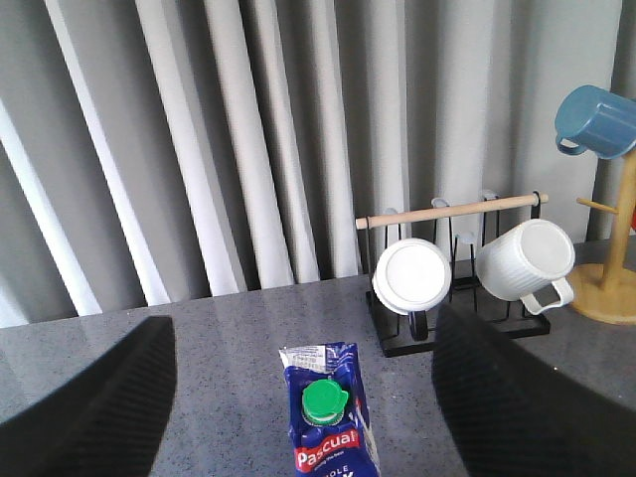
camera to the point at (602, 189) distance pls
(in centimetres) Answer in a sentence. Relative to the camera, the point at (602, 189) sits at a depth of 77.1 cm.
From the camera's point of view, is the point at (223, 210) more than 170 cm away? No.
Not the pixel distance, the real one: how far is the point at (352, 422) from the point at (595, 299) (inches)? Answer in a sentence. The distance from the point at (352, 422) to the point at (595, 299) is 19.8 in.
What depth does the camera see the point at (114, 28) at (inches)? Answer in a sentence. The point at (114, 28) has a depth from the camera of 24.8 in.
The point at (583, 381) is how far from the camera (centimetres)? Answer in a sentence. Relative to the camera, the point at (583, 381) sits at a depth of 58.9 cm.
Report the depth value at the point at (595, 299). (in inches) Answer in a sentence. The point at (595, 299) is at a depth of 27.5 in.
